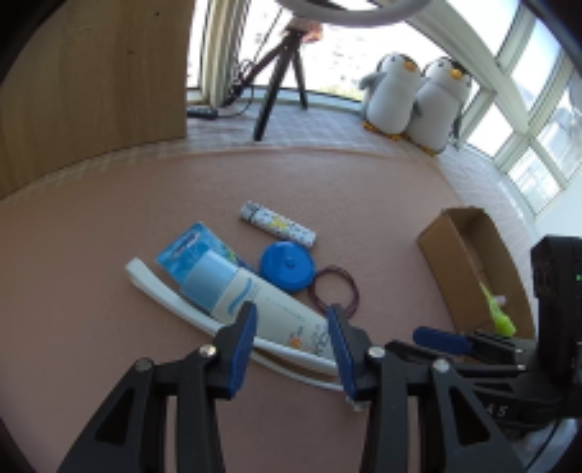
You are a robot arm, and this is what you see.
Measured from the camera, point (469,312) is 198 mm away.
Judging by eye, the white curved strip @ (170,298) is 149 mm from the camera.
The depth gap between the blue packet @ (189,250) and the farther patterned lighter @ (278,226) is 36 mm.
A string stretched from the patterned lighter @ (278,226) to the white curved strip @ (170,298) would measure 122 mm.
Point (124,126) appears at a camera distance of 223 mm.
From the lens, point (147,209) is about 207 mm away.
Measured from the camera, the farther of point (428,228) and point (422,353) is point (428,228).
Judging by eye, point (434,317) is 222 mm from the camera.
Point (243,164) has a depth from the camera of 275 mm.
